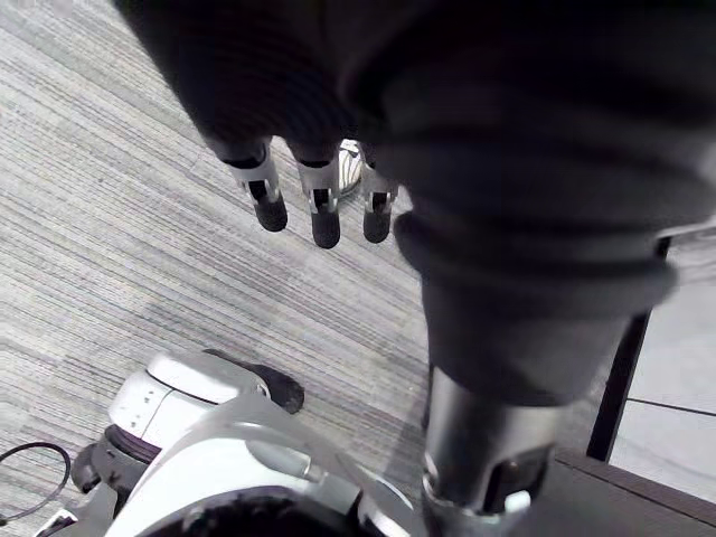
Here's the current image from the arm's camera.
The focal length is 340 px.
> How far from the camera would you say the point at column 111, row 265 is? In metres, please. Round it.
About 0.47 m from the camera.
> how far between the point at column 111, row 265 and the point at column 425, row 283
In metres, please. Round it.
0.54 m
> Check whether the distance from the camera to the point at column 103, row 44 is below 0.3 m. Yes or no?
No.
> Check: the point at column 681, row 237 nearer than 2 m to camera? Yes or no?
Yes.
